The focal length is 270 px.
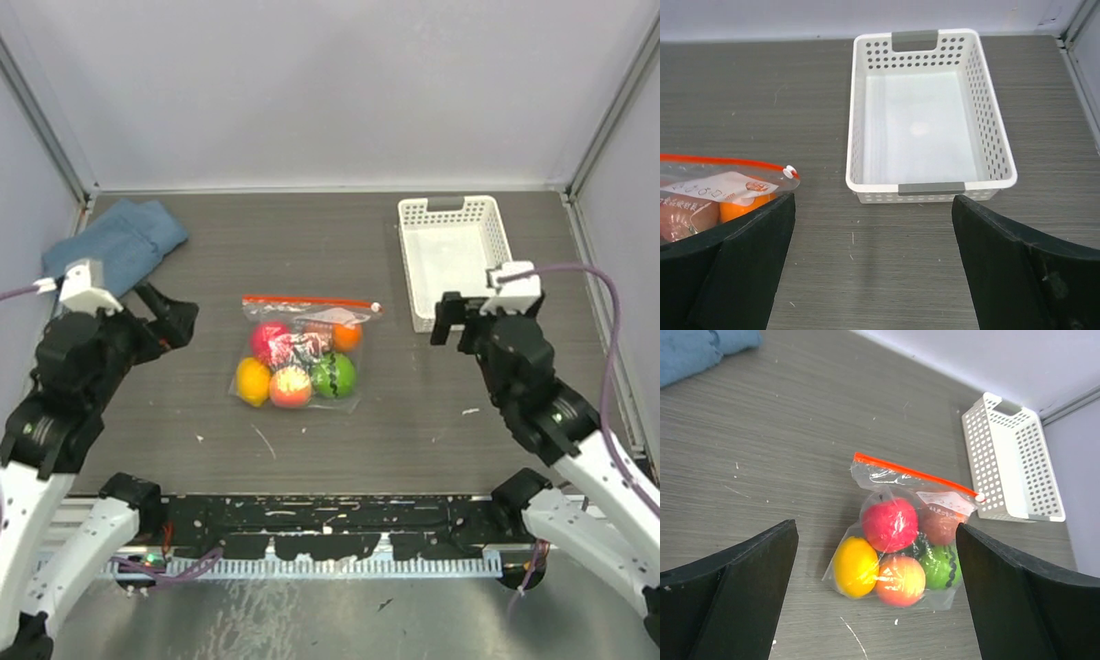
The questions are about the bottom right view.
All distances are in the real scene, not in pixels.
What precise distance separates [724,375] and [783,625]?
38.5 centimetres

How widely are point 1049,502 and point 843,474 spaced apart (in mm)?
513

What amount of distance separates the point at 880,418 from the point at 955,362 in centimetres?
32.6

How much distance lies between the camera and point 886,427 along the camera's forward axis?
1.801ft

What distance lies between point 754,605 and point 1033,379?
915 millimetres

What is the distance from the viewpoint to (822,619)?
380mm

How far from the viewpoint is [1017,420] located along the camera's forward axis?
714 mm

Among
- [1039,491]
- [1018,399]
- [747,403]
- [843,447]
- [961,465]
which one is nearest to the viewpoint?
[747,403]

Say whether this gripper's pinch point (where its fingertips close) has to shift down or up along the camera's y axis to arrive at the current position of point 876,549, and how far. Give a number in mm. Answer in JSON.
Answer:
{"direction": "down", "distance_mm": 55}

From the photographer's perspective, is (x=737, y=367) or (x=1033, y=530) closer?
(x=737, y=367)

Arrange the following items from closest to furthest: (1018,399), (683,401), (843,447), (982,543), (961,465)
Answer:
1. (982,543)
2. (683,401)
3. (843,447)
4. (961,465)
5. (1018,399)

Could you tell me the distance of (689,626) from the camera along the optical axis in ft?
0.213

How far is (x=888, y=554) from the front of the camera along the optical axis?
1.197 feet

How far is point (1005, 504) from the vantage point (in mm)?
531

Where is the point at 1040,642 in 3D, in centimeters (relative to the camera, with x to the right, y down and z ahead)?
(4.4, 4.0, 7.4)

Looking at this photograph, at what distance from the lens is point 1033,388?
2.645ft

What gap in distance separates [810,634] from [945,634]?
241 mm

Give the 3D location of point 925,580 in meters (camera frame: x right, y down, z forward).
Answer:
(0.066, 0.124, 0.395)

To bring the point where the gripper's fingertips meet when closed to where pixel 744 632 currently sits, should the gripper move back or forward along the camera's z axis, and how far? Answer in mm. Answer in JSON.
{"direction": "back", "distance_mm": 59}

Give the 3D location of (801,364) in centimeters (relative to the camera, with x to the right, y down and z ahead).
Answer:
(-14.6, -24.5, 49.6)

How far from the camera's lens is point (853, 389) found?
0.538 metres

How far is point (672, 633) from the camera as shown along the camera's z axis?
61 millimetres

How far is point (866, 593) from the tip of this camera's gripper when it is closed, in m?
0.237

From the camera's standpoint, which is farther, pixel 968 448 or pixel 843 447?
pixel 968 448

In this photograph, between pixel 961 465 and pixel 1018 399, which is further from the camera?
pixel 1018 399

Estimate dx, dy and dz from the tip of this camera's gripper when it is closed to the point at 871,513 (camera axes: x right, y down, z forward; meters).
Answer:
(-0.010, 0.006, 0.213)

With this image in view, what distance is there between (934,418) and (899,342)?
0.674 ft
